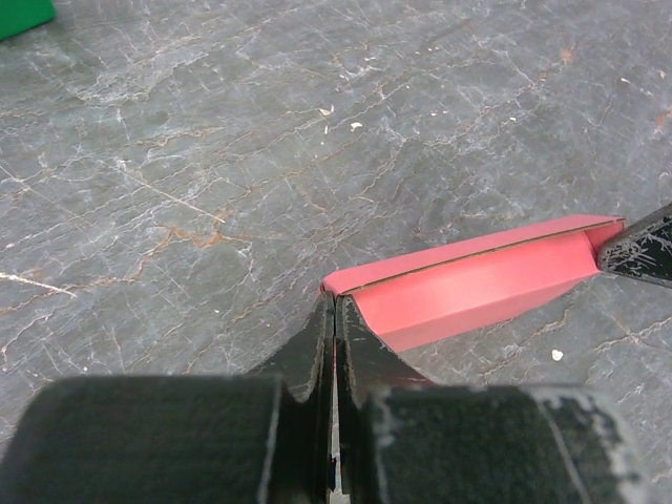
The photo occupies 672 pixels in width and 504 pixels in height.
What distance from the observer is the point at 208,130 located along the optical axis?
0.925ft

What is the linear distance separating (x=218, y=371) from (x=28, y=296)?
0.110 meters

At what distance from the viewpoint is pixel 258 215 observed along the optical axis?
0.257m

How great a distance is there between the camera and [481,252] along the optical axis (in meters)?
0.169

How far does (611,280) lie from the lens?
0.272m

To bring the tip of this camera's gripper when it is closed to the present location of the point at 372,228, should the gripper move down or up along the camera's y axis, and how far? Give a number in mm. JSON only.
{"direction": "up", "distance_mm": 35}

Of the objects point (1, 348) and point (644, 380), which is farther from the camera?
point (644, 380)

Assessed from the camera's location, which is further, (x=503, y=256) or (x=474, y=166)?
(x=474, y=166)

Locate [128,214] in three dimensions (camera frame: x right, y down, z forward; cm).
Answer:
(-12.8, -2.3, 24.6)

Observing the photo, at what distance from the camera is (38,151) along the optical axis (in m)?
0.256

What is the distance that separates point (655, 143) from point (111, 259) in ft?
1.372

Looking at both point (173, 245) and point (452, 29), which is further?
point (452, 29)

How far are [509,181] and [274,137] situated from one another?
172 mm

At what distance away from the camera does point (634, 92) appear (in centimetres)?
36.8

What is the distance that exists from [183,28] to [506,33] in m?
0.287

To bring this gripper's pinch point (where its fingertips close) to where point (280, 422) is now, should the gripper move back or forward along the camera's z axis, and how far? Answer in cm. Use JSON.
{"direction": "back", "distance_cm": 11.1}

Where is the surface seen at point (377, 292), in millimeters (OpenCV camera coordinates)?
(13, 15, 154)

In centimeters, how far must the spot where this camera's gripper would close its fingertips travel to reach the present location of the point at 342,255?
10.5

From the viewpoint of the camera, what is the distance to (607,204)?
30.2 cm

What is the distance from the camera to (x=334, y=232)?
0.259 meters

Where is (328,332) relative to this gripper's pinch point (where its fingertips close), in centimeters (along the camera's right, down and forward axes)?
(-0.1, 0.2, -3.9)

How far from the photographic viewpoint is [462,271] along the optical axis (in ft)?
0.546

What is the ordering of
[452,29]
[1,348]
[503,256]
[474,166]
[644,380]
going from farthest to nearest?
[452,29]
[474,166]
[644,380]
[1,348]
[503,256]

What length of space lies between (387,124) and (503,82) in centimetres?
12.2

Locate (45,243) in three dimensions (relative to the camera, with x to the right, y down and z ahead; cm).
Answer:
(-16.8, -0.6, 23.1)

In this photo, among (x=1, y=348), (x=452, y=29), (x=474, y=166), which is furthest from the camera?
(x=452, y=29)

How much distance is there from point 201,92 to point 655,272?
0.291m
